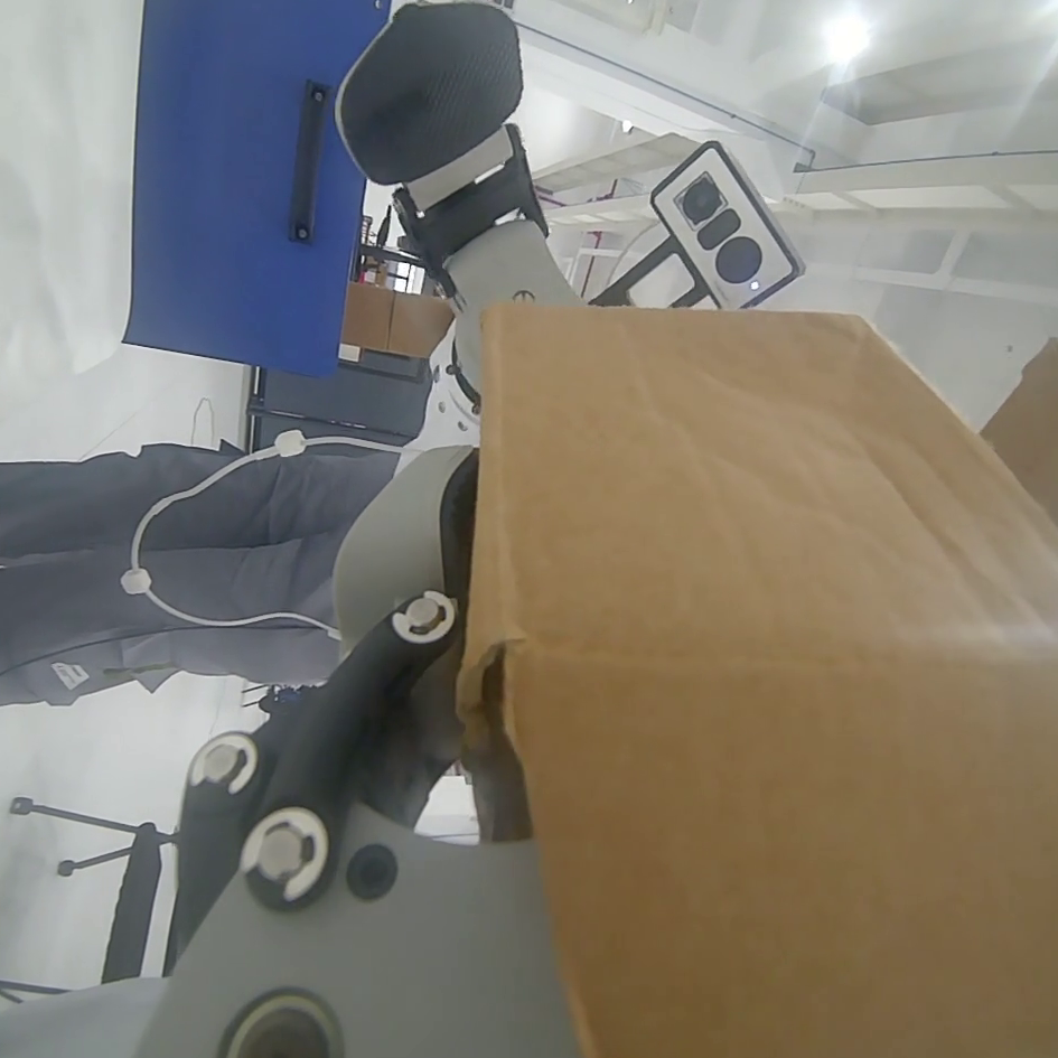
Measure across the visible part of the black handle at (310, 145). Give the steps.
Physical size ≈ 13.9 cm
Opposite edges: (298, 242), (319, 84)
Size in the image = √((319 - 298)² + (242 - 84)²) = 159 px
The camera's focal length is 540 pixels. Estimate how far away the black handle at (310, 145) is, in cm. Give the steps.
Distance = focal length · physical size / size in the image = 540 · 13.9 / 159 = 47.2 cm
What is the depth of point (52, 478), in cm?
91.5
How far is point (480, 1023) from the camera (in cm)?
4.7
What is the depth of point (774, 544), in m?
0.07
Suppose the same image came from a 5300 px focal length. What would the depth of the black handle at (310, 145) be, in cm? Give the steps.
Distance = focal length · physical size / size in the image = 5300 · 13.9 / 159 = 463.3 cm
